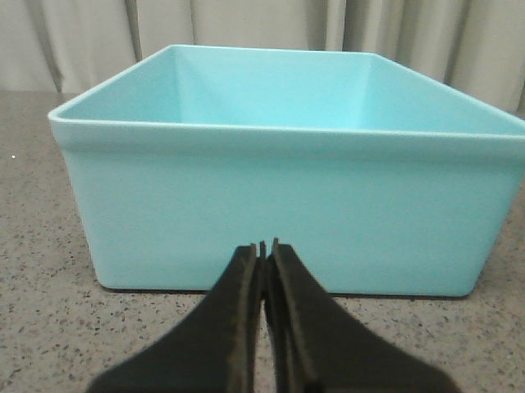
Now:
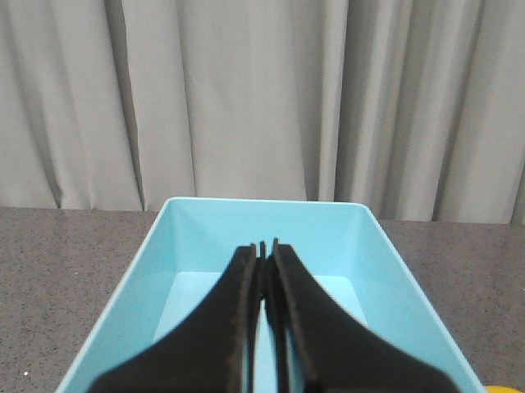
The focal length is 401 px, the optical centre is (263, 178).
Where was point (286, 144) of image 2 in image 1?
[292, 19]
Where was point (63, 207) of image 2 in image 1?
[63, 91]
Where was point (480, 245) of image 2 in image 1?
hidden
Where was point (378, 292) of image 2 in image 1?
[386, 120]
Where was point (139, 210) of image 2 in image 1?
hidden
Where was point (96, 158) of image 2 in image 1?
[94, 33]
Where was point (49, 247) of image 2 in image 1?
hidden
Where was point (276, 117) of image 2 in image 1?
out of view
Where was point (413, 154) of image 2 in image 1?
[424, 34]
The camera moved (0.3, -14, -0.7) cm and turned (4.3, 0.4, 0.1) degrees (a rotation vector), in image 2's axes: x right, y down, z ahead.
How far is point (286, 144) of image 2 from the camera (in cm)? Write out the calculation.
In image 1: (292, 19)
Lens distortion: small
Corrected for the turn = (292, 19) rotated by (-4.3, -0.4, -0.1) degrees = (288, 53)
Shift in y = 53 - 144 = -91 px
Pixels from centre = 53 - 178 = -125 px
Depth = (focal length * move down - pixels from centre * move ahead) / shift = (401 * (-14) - (-125) * (-0.7)) / (-91) = (-5614 - 87.5) / (-91) = -5701.5 / (-91) = 62.7 cm
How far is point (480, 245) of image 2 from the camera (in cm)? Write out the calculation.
In image 1: hidden, so can't triangulate
Estimated depth ≈ 61.8 cm
